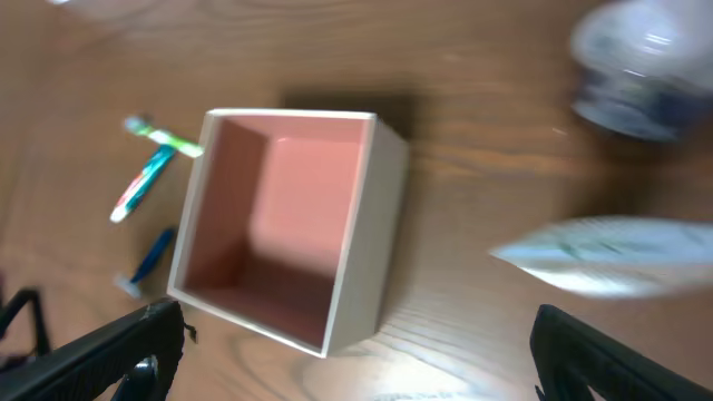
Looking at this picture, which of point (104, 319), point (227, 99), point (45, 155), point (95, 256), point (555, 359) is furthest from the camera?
point (45, 155)

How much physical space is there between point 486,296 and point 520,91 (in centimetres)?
18.2

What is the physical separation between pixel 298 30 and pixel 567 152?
339 mm

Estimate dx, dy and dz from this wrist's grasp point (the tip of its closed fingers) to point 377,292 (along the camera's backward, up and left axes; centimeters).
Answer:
(-24.3, -5.2, -2.2)

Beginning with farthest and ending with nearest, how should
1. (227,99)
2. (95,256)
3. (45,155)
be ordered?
(45,155) > (95,256) > (227,99)

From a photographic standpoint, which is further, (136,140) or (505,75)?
(136,140)

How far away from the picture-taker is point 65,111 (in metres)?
0.716

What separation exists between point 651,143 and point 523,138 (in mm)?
89

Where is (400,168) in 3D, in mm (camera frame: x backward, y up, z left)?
(-345, 29, -45)

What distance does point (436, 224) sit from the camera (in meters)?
0.336

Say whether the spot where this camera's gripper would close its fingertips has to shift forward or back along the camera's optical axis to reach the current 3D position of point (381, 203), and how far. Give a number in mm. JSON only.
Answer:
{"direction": "forward", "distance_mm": 218}

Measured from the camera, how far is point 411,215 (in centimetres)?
34.8

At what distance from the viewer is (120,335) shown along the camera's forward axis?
2.97 inches

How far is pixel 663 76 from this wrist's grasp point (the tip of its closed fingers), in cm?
20.7

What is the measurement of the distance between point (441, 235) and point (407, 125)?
0.116 m

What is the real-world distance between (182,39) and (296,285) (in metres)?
0.438

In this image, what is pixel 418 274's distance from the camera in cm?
33.7

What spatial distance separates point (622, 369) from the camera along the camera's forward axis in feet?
0.208

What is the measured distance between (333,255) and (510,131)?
0.209 metres

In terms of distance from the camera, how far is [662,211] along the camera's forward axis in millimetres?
260

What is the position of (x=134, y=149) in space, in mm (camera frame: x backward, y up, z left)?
(-583, 80, 356)

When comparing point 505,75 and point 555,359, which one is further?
point 505,75

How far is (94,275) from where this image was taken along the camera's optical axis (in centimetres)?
58.5

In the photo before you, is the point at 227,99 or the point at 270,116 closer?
the point at 270,116

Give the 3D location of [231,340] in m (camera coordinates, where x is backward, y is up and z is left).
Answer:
(-0.430, -0.169, 0.146)

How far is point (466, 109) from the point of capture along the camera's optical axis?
33.9 centimetres

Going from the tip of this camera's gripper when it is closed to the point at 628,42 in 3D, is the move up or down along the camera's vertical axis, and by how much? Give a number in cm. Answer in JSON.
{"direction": "up", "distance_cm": 11.5}
